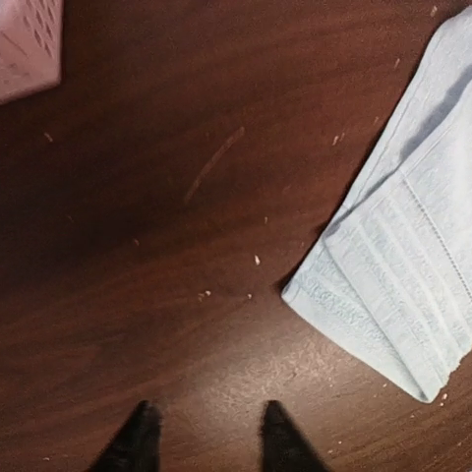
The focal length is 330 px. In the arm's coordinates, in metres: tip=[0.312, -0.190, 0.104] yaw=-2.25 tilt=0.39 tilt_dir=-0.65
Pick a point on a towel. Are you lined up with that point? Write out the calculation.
Towel: at (404, 280)
Going straight down, the gripper lands at: (211, 328)
Gap right in the image ≈ 0.126 m
Gap up in the image ≈ 0.027 m
Image right, in the arm's axes = (cos(yaw), sin(yaw)) = (cos(-2.25), sin(-2.25)) = (-0.628, -0.778)
Image up, in the arm's axes = (-sin(yaw), cos(yaw)) = (0.778, -0.628)
Move = gap right * image right + gap up * image up = 0.126 * (-0.628, -0.778) + 0.027 * (0.778, -0.628) = (-0.058, -0.115) m
New position = tip + move = (0.312, -0.190) + (-0.058, -0.115) = (0.254, -0.305) m
Distance to move = sqrt((-0.058)^2 + (-0.115)^2) = 0.129 m
Lined up (within 0.02 m)? 0.129 >= 0.02, so no
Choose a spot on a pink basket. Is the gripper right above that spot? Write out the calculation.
Pink basket: at (2, 56)
Going straight down, the gripper lands at: (211, 328)
Gap right in the image ≈ -0.108 m
Gap up in the image ≈ 0.149 m
Image right, in the arm's axes = (cos(yaw), sin(yaw)) = (cos(-2.25), sin(-2.25)) = (-0.628, -0.778)
Image up, in the arm's axes = (-sin(yaw), cos(yaw)) = (0.778, -0.628)
Move = gap right * image right + gap up * image up = -0.108 * (-0.628, -0.778) + 0.149 * (0.778, -0.628) = (0.184, -0.010) m
New position = tip + move = (0.312, -0.190) + (0.184, -0.010) = (0.496, -0.200) m
Distance to move = sqrt(0.184^2 + (-0.010)^2) = 0.184 m
Lined up (within 0.02 m)? 0.184 >= 0.02, so no
